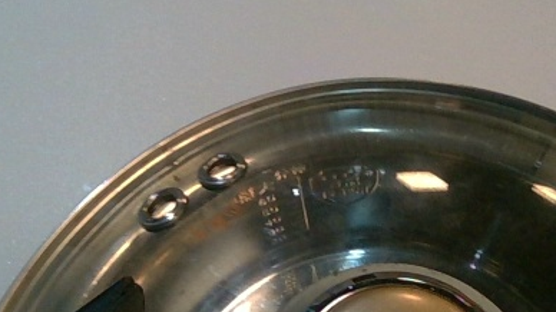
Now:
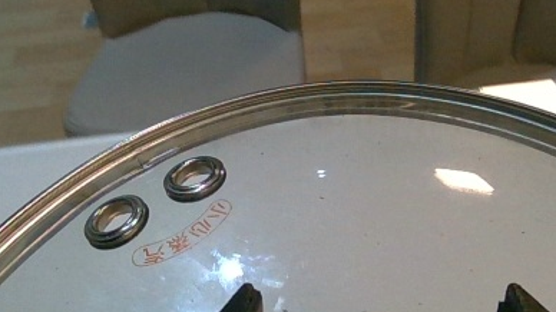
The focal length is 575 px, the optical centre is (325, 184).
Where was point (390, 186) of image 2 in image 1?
out of view
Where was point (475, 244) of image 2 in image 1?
out of view
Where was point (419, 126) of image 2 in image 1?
out of view
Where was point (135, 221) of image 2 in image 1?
moved
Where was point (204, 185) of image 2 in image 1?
moved
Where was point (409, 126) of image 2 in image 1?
out of view
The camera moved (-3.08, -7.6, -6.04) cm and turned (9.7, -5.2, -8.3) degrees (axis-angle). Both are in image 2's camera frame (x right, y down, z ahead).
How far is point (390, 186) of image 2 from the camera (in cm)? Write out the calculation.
Same point in image 1: out of view, so can't triangulate
Depth ≈ 17.4 cm
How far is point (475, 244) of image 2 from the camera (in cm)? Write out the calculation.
Same point in image 1: out of view, so can't triangulate
Depth ≈ 16.7 cm
